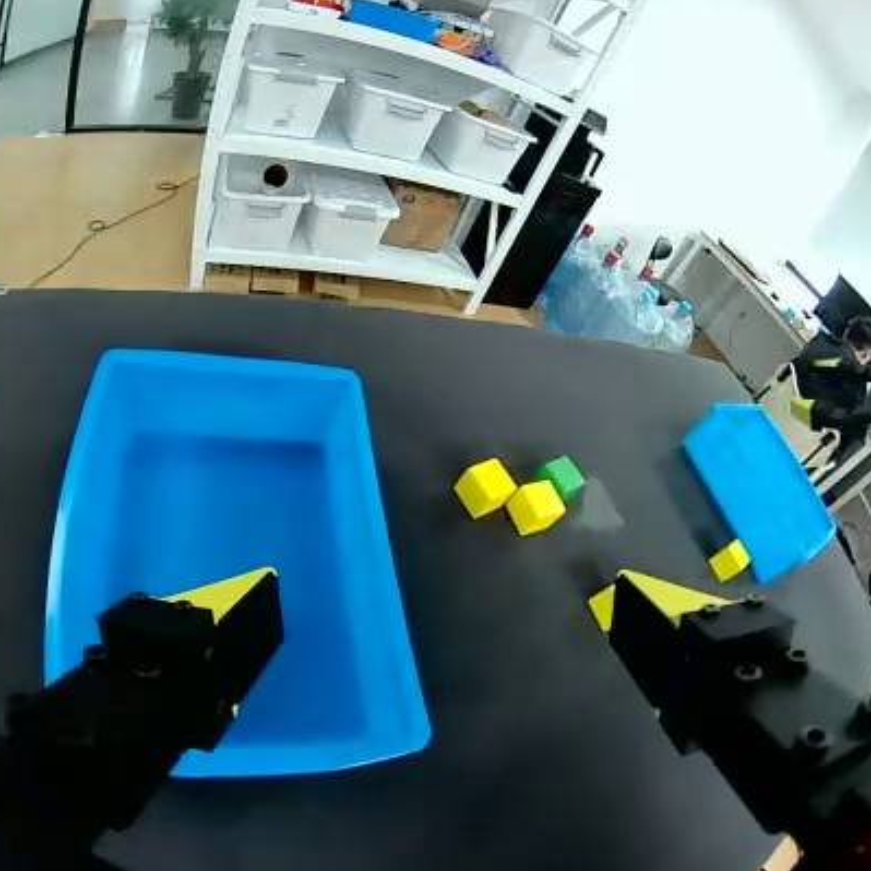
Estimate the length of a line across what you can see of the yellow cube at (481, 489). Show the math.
Physical size ≈ 3.9 cm
Edges: (464, 501), (507, 472)
Apparent size = √((507 - 464)² + (501 - 472)²) = 52 px
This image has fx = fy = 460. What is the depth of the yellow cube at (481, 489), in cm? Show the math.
Depth = focal length × physical size / apparent size = 460 × 3.9 / 52 = 34.5 cm
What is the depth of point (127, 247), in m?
1.348
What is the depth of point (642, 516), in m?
0.421
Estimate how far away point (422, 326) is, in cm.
47.7
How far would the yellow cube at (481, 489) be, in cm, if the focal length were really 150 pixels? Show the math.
Depth = focal length × physical size / apparent size = 150 × 3.9 / 52 = 11.2 cm
